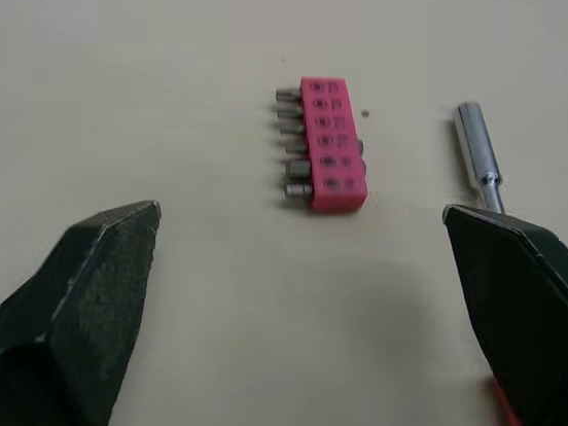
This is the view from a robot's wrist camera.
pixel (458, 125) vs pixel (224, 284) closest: Pixel (224, 284).
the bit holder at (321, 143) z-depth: 115 mm.
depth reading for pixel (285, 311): 98 mm.
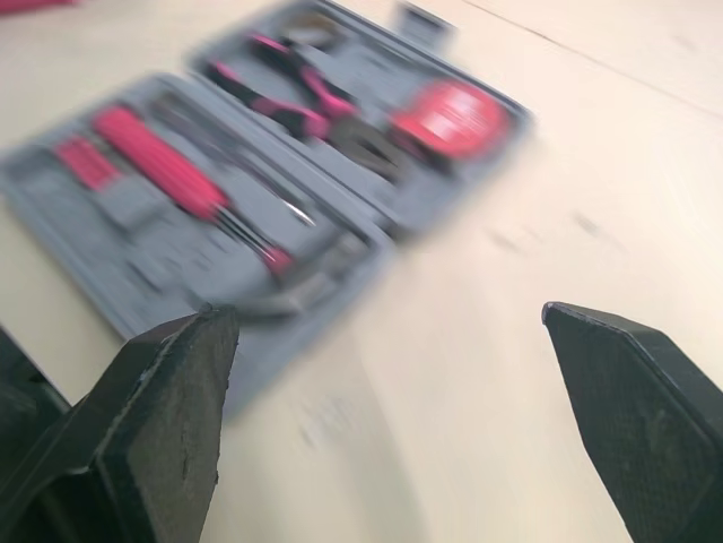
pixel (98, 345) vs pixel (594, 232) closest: Pixel (98, 345).
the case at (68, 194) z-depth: 222 mm.
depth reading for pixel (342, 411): 178 mm.
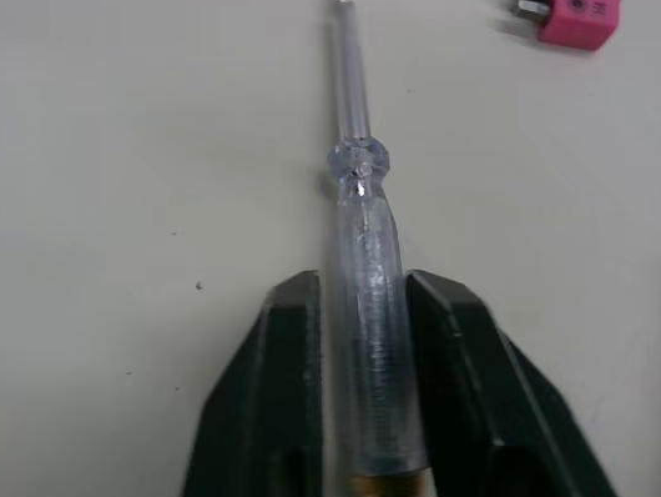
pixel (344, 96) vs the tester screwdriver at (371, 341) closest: The tester screwdriver at (371, 341).
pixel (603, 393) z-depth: 99 mm.
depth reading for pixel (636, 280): 107 mm.
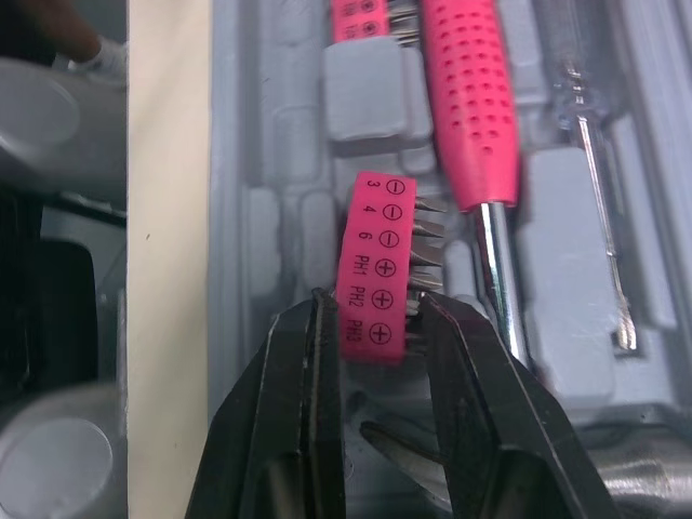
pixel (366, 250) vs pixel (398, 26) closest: Pixel (366, 250).
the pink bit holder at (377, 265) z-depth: 102 mm.
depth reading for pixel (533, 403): 62 mm.
